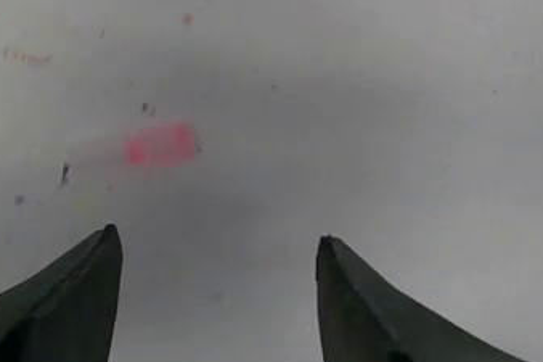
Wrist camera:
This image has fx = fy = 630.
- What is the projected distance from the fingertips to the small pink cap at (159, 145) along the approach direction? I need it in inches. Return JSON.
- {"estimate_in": 2.4}
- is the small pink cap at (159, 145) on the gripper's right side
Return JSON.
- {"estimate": false}
